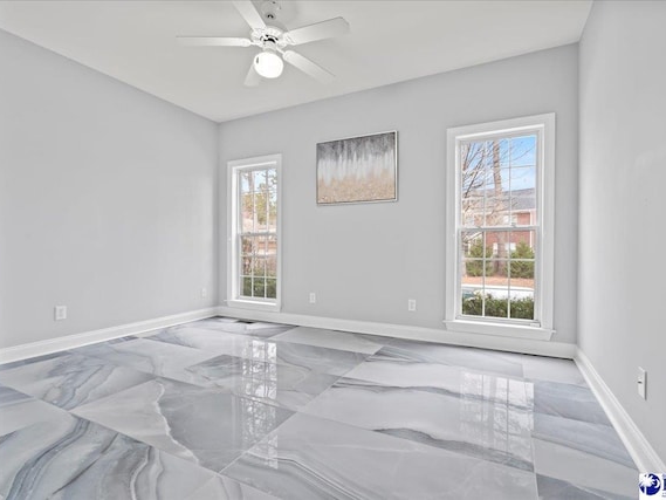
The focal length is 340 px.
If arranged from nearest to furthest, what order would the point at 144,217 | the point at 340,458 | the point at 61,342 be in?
the point at 340,458 < the point at 61,342 < the point at 144,217

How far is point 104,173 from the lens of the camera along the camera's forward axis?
12.1ft

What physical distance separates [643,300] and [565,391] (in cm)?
104

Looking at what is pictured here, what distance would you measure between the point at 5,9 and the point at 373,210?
3461 mm

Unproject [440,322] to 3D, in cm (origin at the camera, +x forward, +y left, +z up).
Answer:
(351, -112, -75)

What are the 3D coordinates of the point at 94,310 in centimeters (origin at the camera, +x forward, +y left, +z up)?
(359, 245, -62)

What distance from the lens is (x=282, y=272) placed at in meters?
4.49

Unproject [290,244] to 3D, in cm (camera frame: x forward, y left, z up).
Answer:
(443, 54, 8)

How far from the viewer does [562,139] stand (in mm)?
2989

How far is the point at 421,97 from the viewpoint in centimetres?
361

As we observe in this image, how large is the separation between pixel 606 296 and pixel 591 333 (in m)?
0.53

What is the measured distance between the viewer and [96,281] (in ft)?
11.9

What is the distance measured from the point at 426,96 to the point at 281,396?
3187mm

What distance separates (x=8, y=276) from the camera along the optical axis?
2.97 metres

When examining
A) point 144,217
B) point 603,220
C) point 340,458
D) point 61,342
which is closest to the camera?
point 340,458

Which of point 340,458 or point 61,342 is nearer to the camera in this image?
point 340,458

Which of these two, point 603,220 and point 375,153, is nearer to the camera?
point 603,220

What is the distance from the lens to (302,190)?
436 centimetres

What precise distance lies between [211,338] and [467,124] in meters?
3.47

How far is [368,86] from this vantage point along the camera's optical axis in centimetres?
380

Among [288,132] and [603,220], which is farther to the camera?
[288,132]

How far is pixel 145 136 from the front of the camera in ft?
13.4

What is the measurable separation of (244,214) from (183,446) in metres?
3.65
